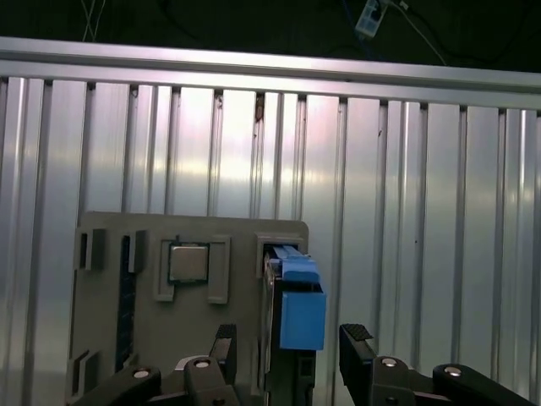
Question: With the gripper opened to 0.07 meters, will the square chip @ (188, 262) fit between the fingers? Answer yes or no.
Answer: yes

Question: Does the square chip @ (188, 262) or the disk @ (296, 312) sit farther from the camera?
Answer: the square chip

